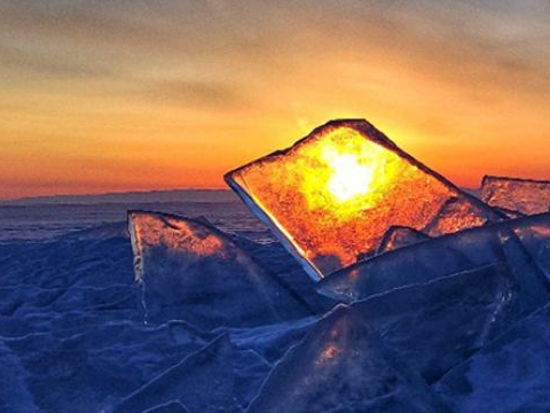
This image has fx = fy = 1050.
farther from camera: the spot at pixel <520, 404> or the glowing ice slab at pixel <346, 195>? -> The glowing ice slab at pixel <346, 195>
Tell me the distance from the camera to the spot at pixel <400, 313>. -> 7.1 feet
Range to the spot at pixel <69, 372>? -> 7.1 feet
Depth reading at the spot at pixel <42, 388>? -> 6.9 feet
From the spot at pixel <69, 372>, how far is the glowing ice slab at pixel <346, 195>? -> 3.8 feet
